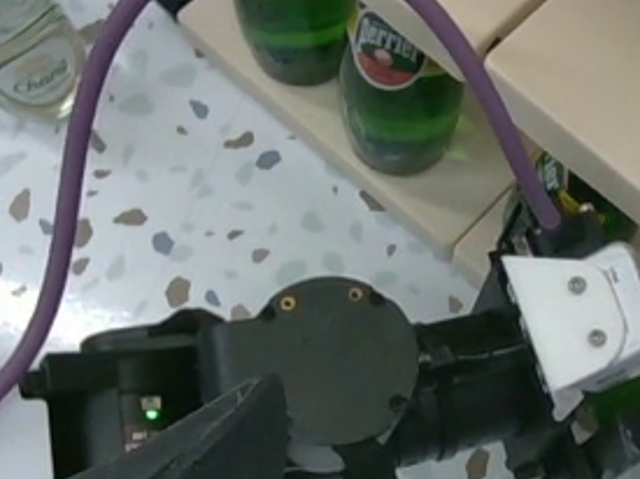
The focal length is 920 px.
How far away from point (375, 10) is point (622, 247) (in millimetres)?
140

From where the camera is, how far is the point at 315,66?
55.8 cm

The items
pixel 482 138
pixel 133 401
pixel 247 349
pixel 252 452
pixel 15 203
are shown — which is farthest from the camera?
pixel 15 203

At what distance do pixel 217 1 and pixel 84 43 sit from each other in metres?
0.083

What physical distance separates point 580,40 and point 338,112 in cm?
24.6

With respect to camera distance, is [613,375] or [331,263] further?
[331,263]

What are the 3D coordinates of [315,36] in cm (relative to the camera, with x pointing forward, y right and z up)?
(53.1, -0.1, 11.4)

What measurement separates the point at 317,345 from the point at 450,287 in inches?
10.52

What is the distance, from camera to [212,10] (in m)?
0.603

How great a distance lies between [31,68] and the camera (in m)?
0.555

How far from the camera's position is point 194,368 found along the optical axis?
1.148ft

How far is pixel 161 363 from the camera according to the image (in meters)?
0.345

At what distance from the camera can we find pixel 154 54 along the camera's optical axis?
2.059ft

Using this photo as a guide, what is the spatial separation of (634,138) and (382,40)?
0.505 feet

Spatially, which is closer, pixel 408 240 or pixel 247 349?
pixel 247 349

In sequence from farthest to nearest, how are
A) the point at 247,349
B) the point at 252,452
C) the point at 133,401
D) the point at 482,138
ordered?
the point at 482,138
the point at 133,401
the point at 247,349
the point at 252,452

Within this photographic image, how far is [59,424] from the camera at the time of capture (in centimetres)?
33.2

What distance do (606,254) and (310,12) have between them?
10.43 inches

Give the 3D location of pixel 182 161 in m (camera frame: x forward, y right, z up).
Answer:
(0.598, -0.082, 0.048)

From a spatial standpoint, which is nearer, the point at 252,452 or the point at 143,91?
the point at 252,452

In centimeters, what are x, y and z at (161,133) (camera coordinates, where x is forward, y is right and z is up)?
(60.7, -9.6, 6.6)

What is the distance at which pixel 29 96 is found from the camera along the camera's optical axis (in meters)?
0.575

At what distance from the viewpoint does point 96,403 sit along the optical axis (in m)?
0.338
